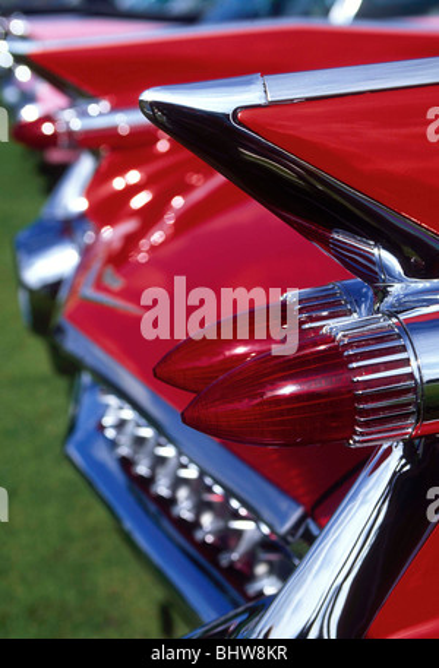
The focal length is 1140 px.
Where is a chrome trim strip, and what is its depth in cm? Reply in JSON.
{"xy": [189, 437], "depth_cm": 136.1}
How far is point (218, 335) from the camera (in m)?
1.111
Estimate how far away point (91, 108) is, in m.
1.693
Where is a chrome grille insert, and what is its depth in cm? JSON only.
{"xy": [201, 503], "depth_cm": 147.9}
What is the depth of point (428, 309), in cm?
99.9
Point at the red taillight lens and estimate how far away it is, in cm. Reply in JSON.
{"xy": [318, 392], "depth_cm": 100.1}
